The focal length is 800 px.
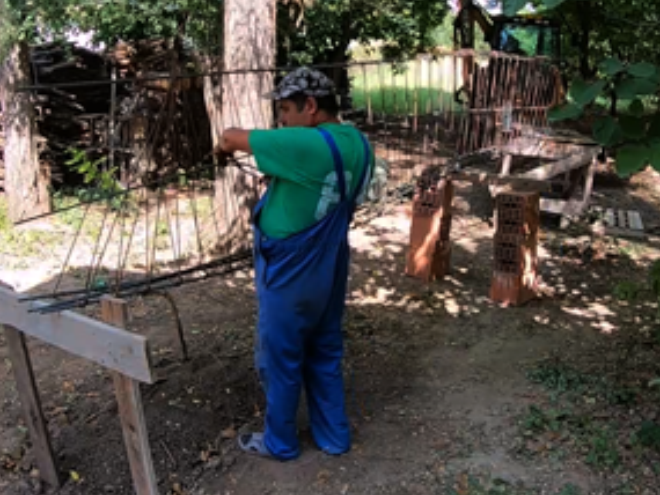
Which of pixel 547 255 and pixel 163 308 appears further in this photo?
pixel 547 255

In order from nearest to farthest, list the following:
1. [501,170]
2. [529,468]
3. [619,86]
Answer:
[619,86] < [529,468] < [501,170]

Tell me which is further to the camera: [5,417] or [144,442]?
[5,417]

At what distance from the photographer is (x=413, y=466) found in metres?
3.68

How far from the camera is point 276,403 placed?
3573mm

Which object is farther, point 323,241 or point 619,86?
point 323,241

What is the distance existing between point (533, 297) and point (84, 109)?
656 centimetres

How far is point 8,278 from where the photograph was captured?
6.67 meters

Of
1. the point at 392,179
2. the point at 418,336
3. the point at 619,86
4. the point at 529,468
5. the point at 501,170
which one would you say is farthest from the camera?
the point at 501,170

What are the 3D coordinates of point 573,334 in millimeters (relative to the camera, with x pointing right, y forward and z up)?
(1598, 5167, -567)

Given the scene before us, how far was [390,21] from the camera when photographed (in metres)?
10.5

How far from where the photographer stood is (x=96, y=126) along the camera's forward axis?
9.47 meters

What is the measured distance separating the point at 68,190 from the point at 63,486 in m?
6.47

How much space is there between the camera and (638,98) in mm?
2067

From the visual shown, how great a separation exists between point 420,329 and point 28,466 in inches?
99.7

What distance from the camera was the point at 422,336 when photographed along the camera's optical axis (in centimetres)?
516

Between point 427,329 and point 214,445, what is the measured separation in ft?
6.24

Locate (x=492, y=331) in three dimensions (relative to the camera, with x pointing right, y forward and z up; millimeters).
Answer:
(1071, 5212, -552)

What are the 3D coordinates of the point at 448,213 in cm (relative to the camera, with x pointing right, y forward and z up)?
(93, 615, 26)

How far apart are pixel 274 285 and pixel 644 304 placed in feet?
11.4

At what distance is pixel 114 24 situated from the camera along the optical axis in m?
9.43

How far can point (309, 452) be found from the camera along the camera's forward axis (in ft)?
12.4

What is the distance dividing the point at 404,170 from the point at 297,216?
367cm
